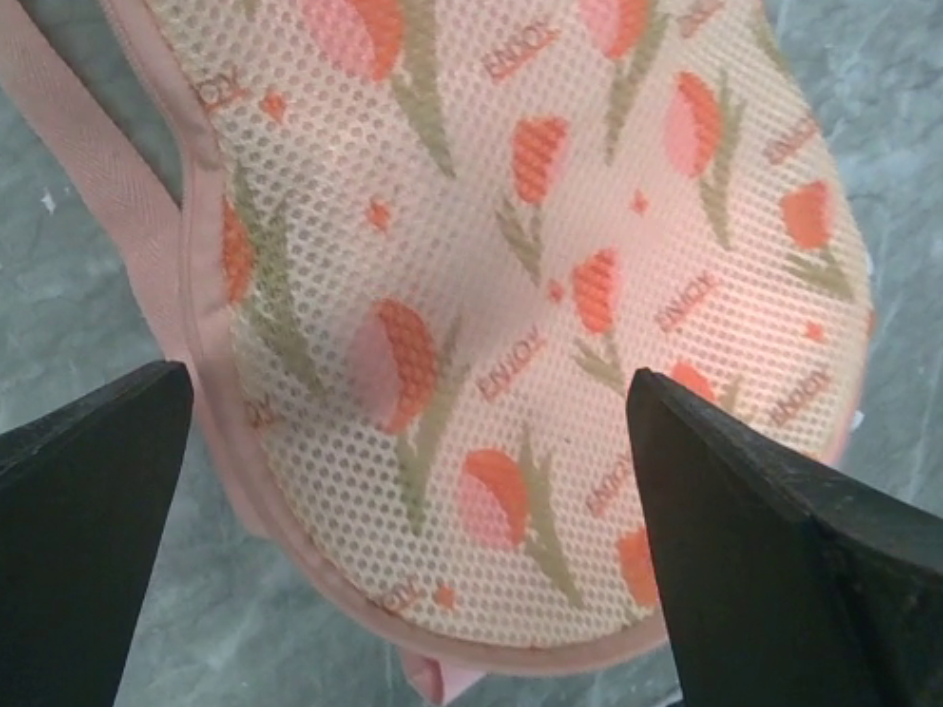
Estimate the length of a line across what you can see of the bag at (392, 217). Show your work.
Real size ≈ 19.5 cm
Opposite edges: (134, 288), (805, 105)
Size in pixels = √((805 - 134)² + (288 - 105)²) = 696 px
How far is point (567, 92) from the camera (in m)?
0.193
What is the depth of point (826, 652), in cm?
7.4
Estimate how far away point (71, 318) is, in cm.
19.9
